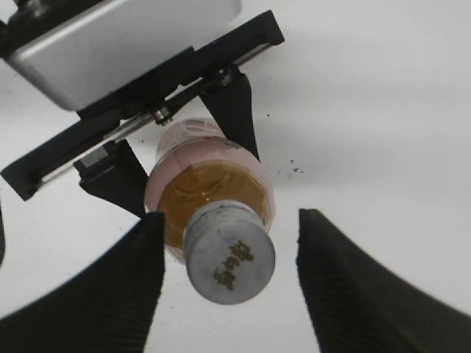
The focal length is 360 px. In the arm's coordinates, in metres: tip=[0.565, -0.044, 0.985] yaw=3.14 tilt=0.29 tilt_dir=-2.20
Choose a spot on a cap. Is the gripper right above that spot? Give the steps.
Cap: at (229, 254)
Going straight down, the gripper lands at: (233, 238)
Gap right in the picture: about -0.004 m
Gap up in the picture: about 0.002 m
Picture right, in the arm's axes = (cos(yaw), sin(yaw)) = (cos(3.14), sin(3.14)) = (-1.000, 0.002)
Picture up, in the arm's axes = (-sin(yaw), cos(yaw)) = (-0.002, -1.000)
Move = gap right * picture right + gap up * picture up = -0.004 * (-1.000, 0.002) + 0.002 * (-0.002, -1.000) = (0.004, -0.002) m
Goal = tip + move = (0.565, -0.044) + (0.004, -0.002) = (0.569, -0.046) m
Distance to move = sqrt(0.004^2 + (-0.002)^2) = 0.004 m
Lined up (within 0.02 m)? 0.004 < 0.02, so yes
